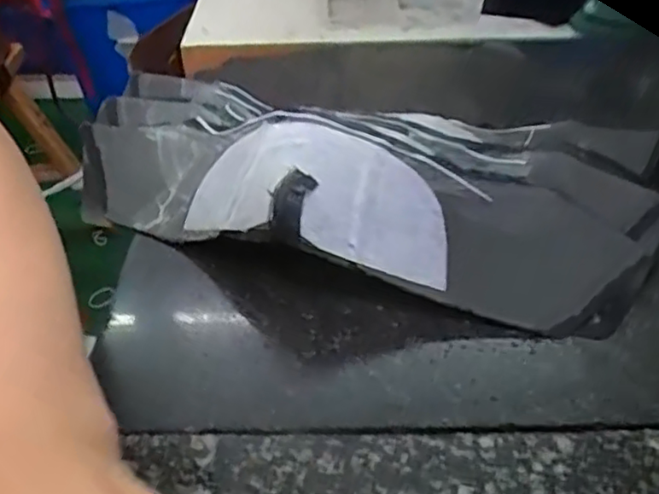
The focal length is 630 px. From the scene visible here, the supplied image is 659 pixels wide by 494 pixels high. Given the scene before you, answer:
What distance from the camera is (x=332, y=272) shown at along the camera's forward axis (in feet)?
0.939

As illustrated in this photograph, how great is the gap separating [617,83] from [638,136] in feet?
0.757

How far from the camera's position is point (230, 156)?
32.4cm

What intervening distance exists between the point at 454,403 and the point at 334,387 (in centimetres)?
5.2

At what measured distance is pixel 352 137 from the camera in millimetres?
300

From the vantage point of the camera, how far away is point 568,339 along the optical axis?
0.279 meters

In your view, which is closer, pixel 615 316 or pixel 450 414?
pixel 450 414

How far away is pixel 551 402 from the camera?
9.99 inches

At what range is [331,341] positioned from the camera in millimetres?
287

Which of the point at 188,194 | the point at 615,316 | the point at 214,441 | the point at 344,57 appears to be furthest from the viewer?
the point at 344,57

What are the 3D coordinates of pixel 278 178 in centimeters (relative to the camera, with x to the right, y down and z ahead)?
(-2.2, -3.0, 28.0)

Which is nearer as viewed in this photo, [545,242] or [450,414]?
[450,414]

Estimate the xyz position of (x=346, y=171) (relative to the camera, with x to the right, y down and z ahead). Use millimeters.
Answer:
(7, -33, 277)

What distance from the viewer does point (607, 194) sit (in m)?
0.303

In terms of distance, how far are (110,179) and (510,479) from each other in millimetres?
274

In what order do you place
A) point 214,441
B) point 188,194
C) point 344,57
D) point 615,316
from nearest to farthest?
point 214,441 → point 615,316 → point 188,194 → point 344,57

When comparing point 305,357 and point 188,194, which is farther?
point 188,194

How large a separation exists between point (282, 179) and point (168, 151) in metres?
0.123

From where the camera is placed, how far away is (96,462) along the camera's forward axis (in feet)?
0.589

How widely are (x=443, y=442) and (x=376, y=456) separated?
27 mm

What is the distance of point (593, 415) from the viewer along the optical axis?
248 mm

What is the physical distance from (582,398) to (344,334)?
10.5 cm

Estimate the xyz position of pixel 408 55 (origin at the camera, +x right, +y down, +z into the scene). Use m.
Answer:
(0.070, -0.169, 0.561)
